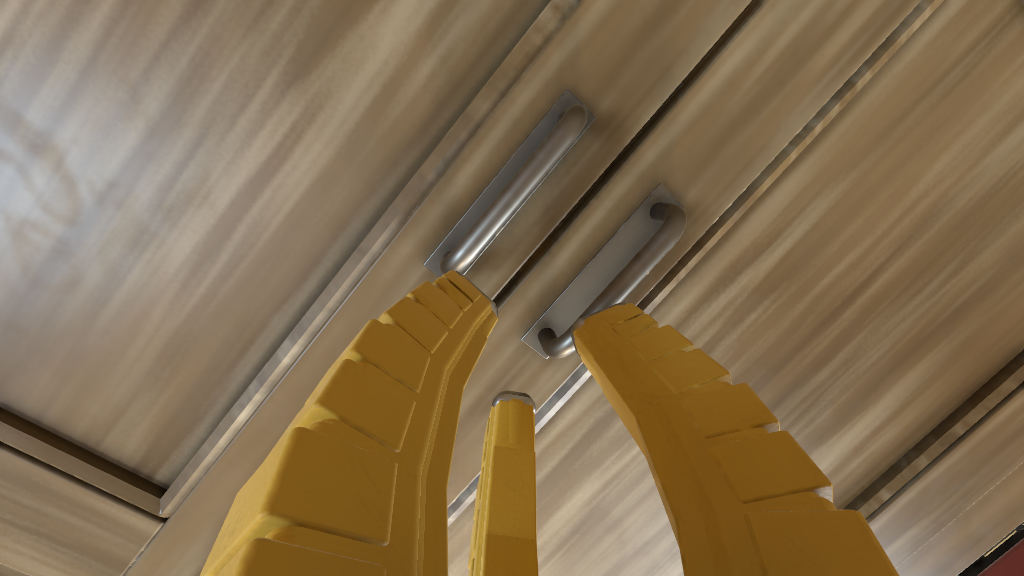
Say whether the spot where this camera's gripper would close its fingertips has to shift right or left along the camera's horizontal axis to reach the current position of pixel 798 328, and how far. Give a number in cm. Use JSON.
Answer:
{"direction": "right", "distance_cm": 15.8}

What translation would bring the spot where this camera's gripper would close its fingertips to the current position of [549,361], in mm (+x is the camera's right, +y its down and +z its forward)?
(14, 15, 70)

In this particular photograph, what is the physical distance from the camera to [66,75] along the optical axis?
15.8 cm

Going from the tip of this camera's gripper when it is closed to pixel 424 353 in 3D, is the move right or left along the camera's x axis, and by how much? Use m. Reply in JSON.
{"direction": "left", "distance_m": 0.023}

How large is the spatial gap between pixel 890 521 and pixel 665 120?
0.994ft

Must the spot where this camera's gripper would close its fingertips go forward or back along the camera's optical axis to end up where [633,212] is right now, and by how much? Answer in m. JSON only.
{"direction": "forward", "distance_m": 0.053}

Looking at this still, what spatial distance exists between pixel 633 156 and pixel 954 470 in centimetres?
29.9

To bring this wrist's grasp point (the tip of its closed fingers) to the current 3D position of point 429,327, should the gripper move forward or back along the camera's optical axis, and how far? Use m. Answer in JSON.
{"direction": "back", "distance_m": 0.046}

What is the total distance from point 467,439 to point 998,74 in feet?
1.07

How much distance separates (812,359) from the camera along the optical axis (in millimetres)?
231

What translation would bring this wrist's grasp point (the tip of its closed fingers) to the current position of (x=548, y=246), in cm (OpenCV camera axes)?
(1.3, -4.3, 5.8)

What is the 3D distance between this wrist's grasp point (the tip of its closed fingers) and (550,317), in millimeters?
64

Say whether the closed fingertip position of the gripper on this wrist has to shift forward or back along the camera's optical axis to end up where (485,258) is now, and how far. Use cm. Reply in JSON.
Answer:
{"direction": "forward", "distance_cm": 5.2}

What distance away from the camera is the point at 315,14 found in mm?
161

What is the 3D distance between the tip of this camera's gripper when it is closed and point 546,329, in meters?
0.06

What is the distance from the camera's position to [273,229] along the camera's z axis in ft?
0.59

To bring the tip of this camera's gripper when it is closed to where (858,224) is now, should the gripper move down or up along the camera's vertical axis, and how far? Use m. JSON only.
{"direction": "up", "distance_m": 0.057}

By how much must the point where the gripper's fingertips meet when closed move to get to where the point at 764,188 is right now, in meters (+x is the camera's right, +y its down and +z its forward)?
(0.118, -0.072, 0.060)

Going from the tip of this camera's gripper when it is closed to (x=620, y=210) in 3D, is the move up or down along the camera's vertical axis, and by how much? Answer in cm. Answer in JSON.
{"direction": "up", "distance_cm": 6.0}

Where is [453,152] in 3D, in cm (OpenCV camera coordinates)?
(-2.6, -5.9, 17.3)
